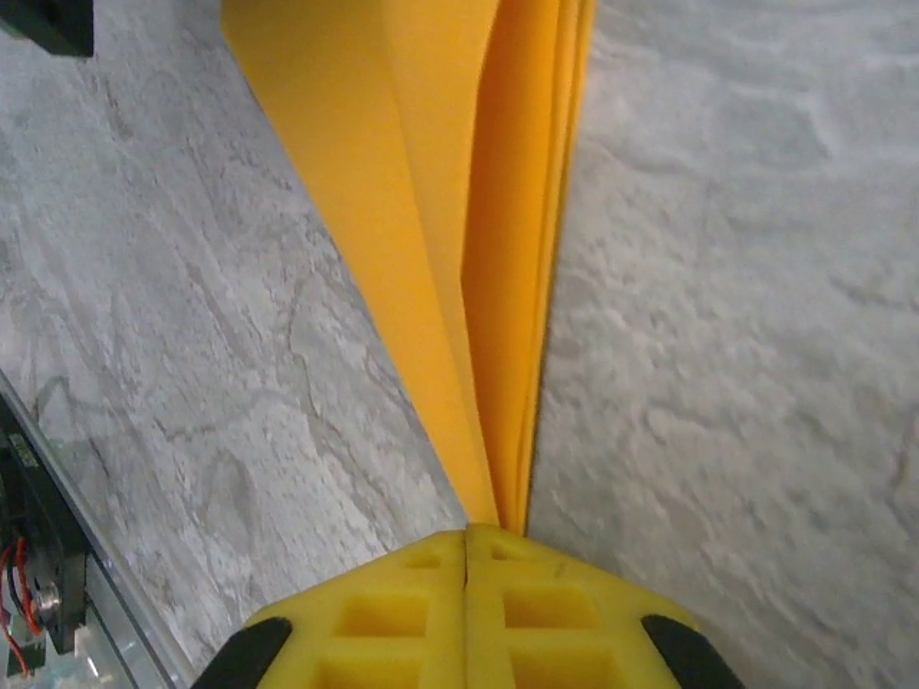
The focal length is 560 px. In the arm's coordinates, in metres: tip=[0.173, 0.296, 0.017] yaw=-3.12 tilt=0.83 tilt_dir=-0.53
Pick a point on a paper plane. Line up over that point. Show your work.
Paper plane: at (431, 172)
Going straight down, the gripper lands at: (482, 550)
Offset right in the picture ≈ -0.002 m
Offset up in the picture ≈ 0.063 m
Picture right, in the arm's axes = (cos(yaw), sin(yaw)) = (cos(-3.12), sin(-3.12)) = (-1.000, -0.022)
Picture up, in the arm's axes = (-sin(yaw), cos(yaw)) = (0.022, -1.000)
Move = offset right × picture right + offset up × picture up = -0.002 × (-1.000, -0.022) + 0.063 × (0.022, -1.000) = (0.003, -0.063) m
Goal = tip + move = (0.173, 0.296) + (0.003, -0.063) = (0.176, 0.233) m
Length of the move = √(0.003² + (-0.063)²) = 0.063 m
Already lined up (within 0.02 m)? 0.063 ≥ 0.02, so no
